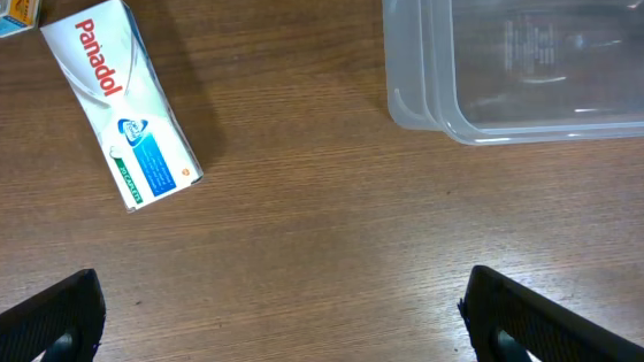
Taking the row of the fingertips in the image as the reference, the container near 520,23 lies above it.
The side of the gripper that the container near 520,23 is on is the right.
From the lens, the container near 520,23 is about 27.6 cm away.
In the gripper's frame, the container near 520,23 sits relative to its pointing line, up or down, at 4.0 cm up.
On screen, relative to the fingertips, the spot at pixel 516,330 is lower.
